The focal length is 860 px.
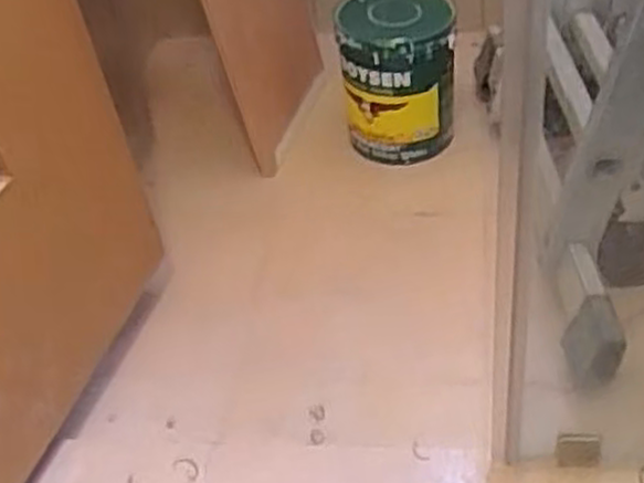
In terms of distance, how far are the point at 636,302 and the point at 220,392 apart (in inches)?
20.52

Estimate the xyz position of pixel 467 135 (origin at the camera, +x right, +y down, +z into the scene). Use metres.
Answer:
(0.220, -0.158, 1.283)

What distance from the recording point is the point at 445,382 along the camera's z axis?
97.7 cm

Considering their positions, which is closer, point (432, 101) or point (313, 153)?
point (432, 101)

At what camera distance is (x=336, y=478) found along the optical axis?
35.81 inches

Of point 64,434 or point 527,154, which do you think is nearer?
point 527,154

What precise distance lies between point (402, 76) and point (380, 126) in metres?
0.101

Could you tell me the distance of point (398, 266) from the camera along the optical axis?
46.10 inches

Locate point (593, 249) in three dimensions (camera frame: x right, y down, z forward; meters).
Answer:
(0.323, 0.009, 0.996)

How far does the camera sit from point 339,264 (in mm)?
1192

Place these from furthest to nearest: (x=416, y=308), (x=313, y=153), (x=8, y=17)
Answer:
1. (x=313, y=153)
2. (x=416, y=308)
3. (x=8, y=17)

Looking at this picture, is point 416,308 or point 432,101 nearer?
point 416,308

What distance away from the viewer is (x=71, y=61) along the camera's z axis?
958 millimetres

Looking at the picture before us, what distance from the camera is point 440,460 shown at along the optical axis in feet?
2.972

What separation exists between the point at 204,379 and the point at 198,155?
0.453 meters

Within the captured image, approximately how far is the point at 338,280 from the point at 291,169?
0.242 metres

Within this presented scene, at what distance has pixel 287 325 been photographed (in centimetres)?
111.6

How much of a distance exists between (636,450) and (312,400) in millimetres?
370

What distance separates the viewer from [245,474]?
36.13 inches

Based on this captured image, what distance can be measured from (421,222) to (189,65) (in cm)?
58.2

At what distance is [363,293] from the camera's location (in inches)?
45.01

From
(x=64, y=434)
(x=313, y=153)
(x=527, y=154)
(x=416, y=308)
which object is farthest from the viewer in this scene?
(x=313, y=153)

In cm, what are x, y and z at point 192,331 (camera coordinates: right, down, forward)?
(-16.6, 11.8, 112.6)
